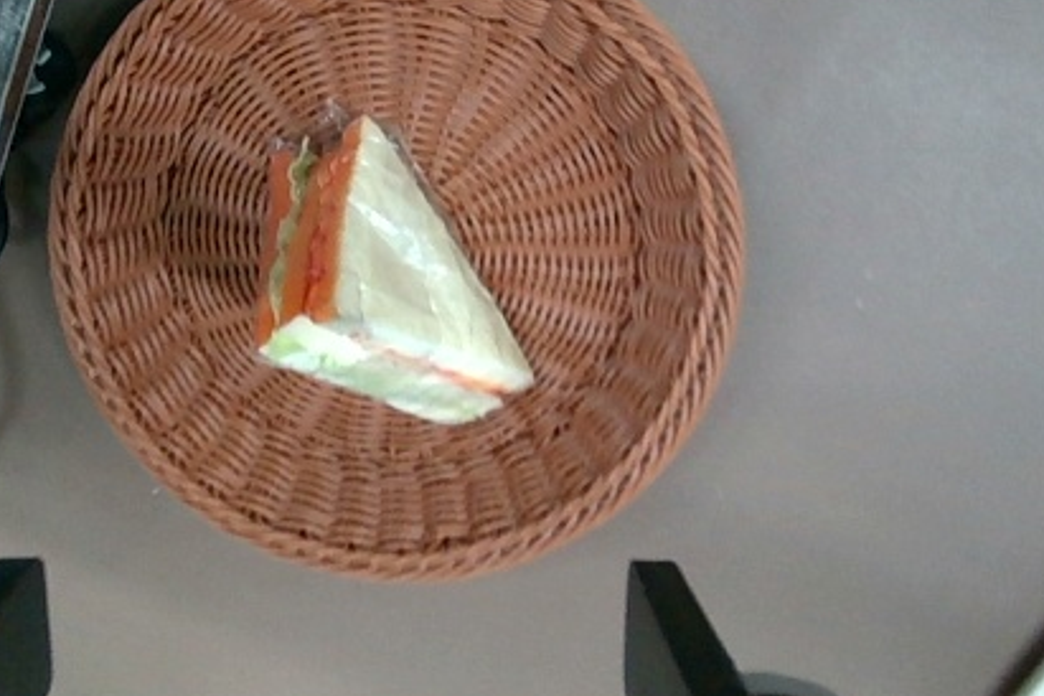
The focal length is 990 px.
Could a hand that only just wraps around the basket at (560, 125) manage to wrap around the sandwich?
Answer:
Yes
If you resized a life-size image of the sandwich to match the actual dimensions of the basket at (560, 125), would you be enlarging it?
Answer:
Yes
